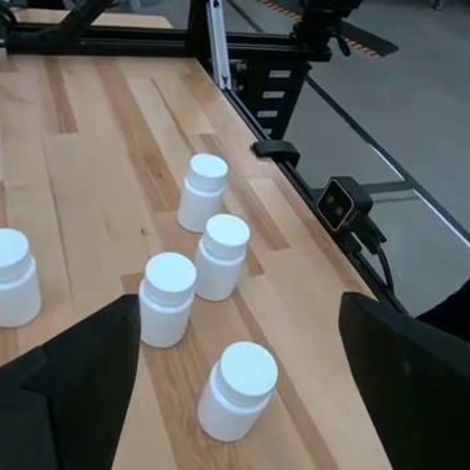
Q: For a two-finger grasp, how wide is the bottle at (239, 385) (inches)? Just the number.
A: 1.5
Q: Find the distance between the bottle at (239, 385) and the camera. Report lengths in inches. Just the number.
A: 9.6
